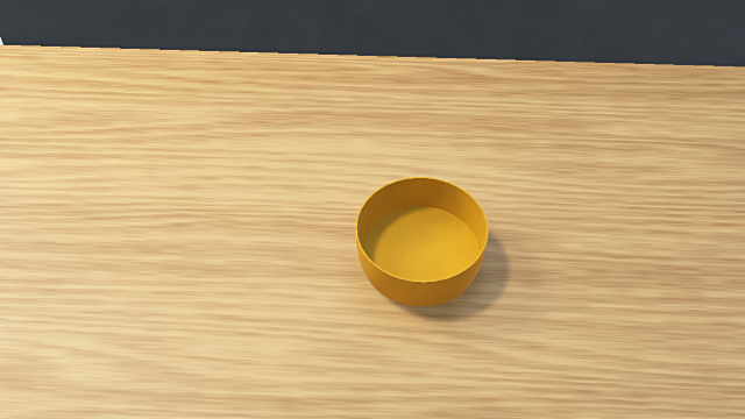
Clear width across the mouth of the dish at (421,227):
12.0 cm
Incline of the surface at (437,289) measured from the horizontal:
88°
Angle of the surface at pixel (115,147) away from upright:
90°
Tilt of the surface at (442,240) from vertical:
90°
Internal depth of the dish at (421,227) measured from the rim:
4.0 cm
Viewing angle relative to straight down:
39°
